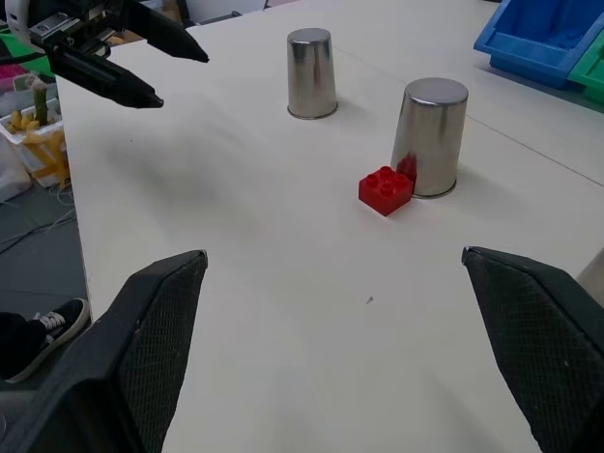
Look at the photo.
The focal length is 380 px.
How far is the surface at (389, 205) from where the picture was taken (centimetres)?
29.5 cm.

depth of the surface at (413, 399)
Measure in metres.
0.186 m.

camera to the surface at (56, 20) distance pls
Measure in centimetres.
25.8 cm.

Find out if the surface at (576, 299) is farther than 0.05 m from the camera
Yes.

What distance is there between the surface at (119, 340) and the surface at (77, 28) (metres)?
0.288 m.

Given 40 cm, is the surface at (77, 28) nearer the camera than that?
Yes.

